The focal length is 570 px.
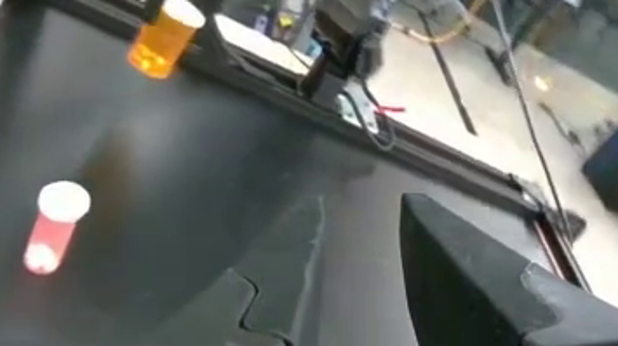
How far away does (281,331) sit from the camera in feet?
0.206

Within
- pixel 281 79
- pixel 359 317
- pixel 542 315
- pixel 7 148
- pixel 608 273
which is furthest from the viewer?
pixel 608 273

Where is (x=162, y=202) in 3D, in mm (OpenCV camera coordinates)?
(-123, 24, 484)

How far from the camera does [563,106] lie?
14.272 ft

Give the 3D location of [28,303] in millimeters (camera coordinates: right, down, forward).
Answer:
(-174, 81, 362)

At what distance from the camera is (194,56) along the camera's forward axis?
67.8cm

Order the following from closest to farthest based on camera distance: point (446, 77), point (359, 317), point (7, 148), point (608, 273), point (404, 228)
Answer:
point (404, 228), point (7, 148), point (359, 317), point (608, 273), point (446, 77)

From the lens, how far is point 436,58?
3.932m

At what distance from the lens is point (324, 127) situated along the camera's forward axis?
719 mm

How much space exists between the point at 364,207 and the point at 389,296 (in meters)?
0.120

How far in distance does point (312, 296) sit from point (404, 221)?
2.5 cm

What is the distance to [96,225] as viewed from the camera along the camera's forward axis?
43.2cm

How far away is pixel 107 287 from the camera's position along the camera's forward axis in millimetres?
397

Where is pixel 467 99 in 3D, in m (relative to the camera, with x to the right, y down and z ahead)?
(1.025, -0.476, 3.619)

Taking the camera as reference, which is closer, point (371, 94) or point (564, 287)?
point (564, 287)

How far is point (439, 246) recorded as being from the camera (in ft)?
0.270

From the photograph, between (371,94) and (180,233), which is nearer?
(180,233)

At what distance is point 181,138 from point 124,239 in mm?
155

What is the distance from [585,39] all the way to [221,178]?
4810 millimetres

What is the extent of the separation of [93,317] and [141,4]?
44.5 cm

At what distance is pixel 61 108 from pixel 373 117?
1.278 feet

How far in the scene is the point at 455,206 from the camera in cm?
72.6

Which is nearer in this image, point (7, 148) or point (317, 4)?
point (7, 148)
